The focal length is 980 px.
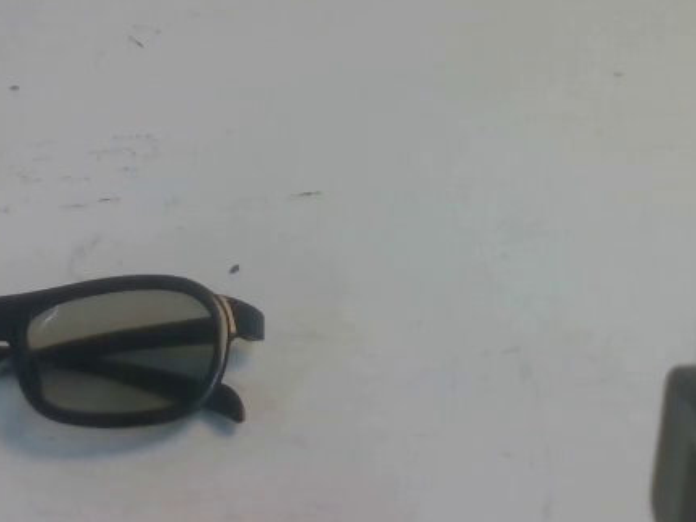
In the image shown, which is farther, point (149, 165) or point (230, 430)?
point (149, 165)

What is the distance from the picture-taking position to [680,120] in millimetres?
409

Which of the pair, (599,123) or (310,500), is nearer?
(310,500)

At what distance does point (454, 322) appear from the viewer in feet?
1.10

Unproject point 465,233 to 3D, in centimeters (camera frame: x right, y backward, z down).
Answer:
(4.4, -36.8, -1.0)

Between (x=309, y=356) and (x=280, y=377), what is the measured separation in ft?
0.04

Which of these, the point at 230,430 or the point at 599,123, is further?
the point at 599,123

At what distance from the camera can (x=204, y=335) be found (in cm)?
32.2

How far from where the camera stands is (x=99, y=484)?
301 millimetres

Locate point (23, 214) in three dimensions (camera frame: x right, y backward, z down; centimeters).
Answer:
(-13.0, -39.7, -1.9)

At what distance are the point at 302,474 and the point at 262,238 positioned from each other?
109mm

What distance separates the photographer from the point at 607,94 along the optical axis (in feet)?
1.40

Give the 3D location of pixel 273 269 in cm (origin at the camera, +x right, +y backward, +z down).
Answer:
(-2.7, -36.2, 0.3)

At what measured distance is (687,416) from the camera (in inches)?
4.23

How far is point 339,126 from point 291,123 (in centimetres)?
2.2

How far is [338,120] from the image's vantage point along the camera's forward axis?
42.9 centimetres

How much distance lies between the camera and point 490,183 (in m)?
0.39

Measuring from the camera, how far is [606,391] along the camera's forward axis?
31.0 centimetres

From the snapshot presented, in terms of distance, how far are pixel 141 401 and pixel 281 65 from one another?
206 millimetres

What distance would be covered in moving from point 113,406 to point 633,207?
20.3 cm

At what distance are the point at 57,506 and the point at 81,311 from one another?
2.52 inches
